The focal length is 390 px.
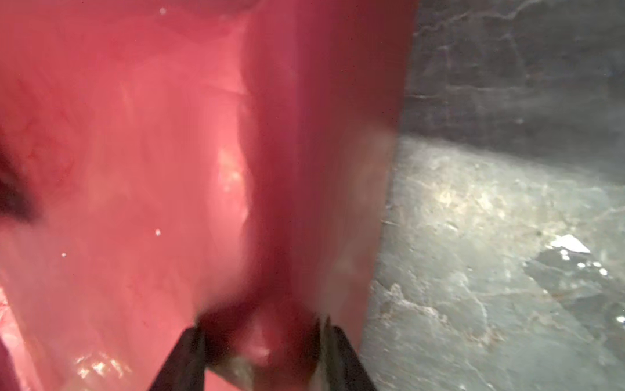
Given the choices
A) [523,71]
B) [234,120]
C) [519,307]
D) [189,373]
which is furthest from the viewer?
[519,307]

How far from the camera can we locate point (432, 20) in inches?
4.46

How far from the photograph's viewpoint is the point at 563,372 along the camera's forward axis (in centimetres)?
14.8

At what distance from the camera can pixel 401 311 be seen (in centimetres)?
16.8

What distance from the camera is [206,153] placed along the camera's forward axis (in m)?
0.070

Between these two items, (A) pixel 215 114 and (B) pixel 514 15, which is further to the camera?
(B) pixel 514 15

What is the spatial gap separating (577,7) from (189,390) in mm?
121

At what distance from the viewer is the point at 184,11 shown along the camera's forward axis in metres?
0.059

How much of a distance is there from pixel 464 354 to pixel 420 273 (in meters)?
0.033

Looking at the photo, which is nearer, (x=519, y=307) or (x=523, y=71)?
(x=523, y=71)

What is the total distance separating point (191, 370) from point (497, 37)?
0.109 metres

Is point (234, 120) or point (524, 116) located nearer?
point (234, 120)

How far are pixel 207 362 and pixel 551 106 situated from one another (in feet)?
0.359

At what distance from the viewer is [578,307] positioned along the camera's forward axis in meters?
0.135

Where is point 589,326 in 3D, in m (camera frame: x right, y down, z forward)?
(0.081, 0.035, 0.137)

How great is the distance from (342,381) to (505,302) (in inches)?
3.46

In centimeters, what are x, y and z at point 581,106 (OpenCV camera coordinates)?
(6.9, -2.3, 10.9)

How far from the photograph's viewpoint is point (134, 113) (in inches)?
2.84

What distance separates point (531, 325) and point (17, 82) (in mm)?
166

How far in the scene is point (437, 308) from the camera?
0.160 meters

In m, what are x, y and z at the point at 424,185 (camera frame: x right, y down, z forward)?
(0.037, -0.004, 0.139)

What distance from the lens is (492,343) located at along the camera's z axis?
0.509 feet

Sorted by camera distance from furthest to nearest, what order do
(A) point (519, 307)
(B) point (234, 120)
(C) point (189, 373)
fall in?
(A) point (519, 307) > (C) point (189, 373) > (B) point (234, 120)
